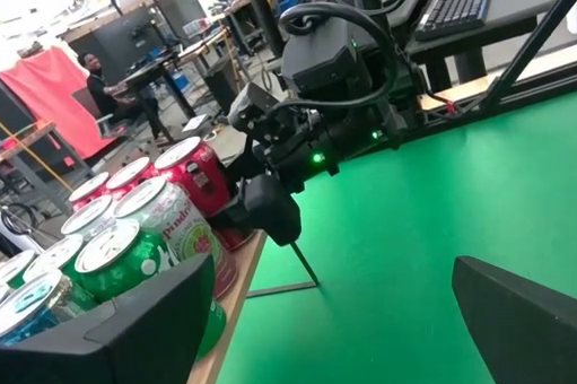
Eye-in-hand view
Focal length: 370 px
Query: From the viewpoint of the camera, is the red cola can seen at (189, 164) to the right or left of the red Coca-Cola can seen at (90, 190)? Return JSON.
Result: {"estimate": "right"}
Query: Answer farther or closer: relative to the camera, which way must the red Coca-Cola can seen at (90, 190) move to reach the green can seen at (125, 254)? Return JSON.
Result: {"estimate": "closer"}
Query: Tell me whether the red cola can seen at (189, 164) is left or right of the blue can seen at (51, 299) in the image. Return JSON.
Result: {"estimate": "right"}
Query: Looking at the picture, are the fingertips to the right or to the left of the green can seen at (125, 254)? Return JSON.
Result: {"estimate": "right"}
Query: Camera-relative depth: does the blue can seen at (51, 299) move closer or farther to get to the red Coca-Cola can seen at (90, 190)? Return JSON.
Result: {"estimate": "farther"}
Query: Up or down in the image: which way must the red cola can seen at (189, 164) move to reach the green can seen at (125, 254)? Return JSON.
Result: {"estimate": "down"}
